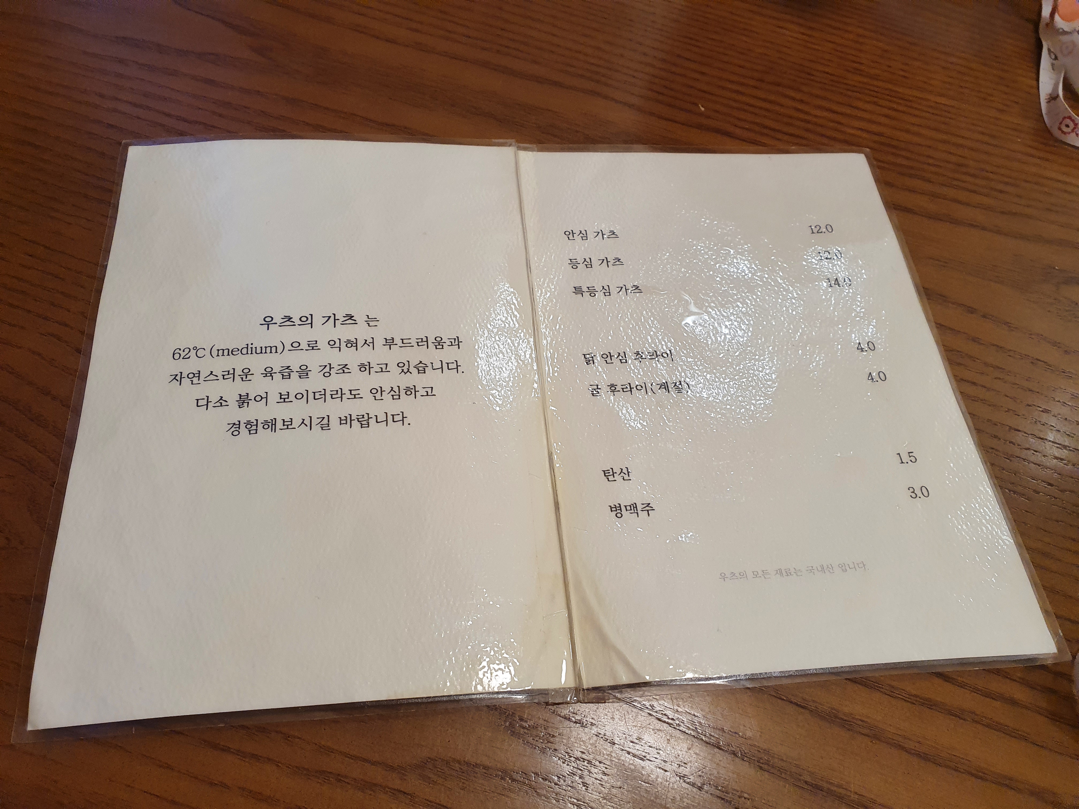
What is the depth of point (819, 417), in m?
0.286
